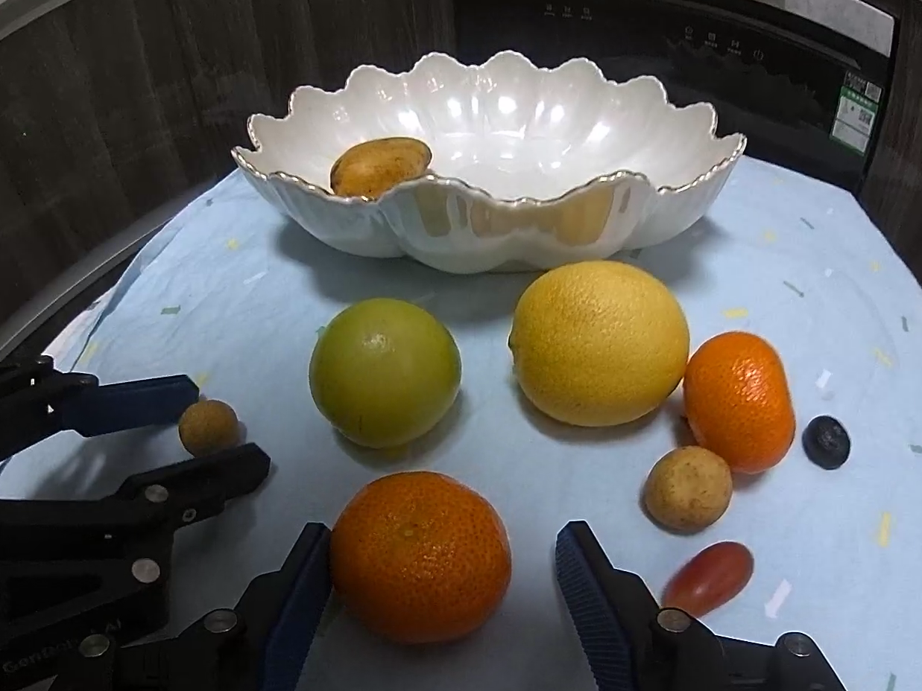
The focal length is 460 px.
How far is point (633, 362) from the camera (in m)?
0.122
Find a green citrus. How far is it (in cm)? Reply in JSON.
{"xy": [384, 372], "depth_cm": 12.6}
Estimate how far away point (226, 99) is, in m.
0.414
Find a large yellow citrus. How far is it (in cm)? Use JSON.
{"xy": [599, 342], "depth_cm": 12.2}
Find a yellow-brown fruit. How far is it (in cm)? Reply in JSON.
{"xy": [381, 167], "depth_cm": 21.2}
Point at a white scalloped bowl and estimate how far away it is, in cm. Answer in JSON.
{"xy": [476, 233], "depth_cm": 15.1}
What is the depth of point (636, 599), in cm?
7.7
